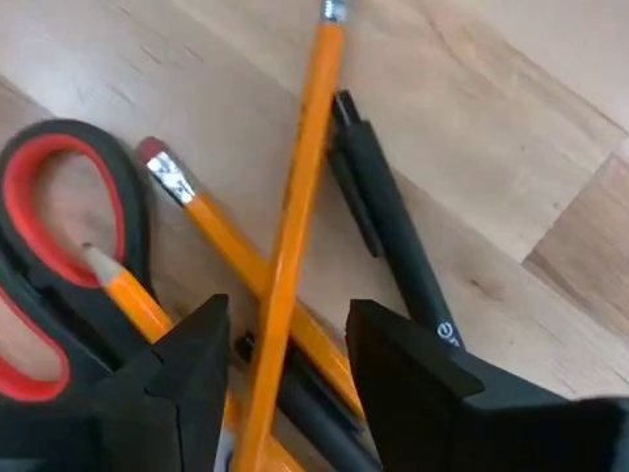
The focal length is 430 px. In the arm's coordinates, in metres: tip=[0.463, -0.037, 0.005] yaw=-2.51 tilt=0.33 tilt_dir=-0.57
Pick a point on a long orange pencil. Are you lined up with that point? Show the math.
Long orange pencil: at (294, 224)
Where the gripper would land: (295, 309)
Gap right in the image ≈ 0.000 m
Gap up in the image ≈ 0.022 m
Image right, in the arm's axes = (cos(yaw), sin(yaw)) = (cos(-2.51), sin(-2.51)) = (-0.807, -0.590)
Image up, in the arm's axes = (-sin(yaw), cos(yaw)) = (0.590, -0.807)
Move = gap right × image right + gap up × image up = 0.000 × (-0.807, -0.590) + 0.022 × (0.590, -0.807) = (0.013, -0.018) m
Target = tip + move = (0.463, -0.037) + (0.013, -0.018) = (0.476, -0.055) m
Distance to move = √(0.013² + (-0.018)²) = 0.022 m
Lined up (within 0.02 m)? 0.022 ≥ 0.02, so no
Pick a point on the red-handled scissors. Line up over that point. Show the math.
Red-handled scissors: at (9, 283)
Where the gripper would land: (295, 309)
Gap right in the image ≈ -0.075 m
Gap up in the image ≈ 0.006 m
Image right, in the arm's axes = (cos(yaw), sin(yaw)) = (cos(-2.51), sin(-2.51)) = (-0.807, -0.590)
Image up, in the arm's axes = (-sin(yaw), cos(yaw)) = (0.590, -0.807)
Move = gap right × image right + gap up × image up = -0.075 × (-0.807, -0.590) + 0.006 × (0.590, -0.807) = (0.064, 0.039) m
Target = tip + move = (0.463, -0.037) + (0.064, 0.039) = (0.527, 0.002) m
Distance to move = √(0.064² + 0.039²) = 0.075 m
Lined up to begin with (within 0.02 m)? 0.075 ≥ 0.02, so no
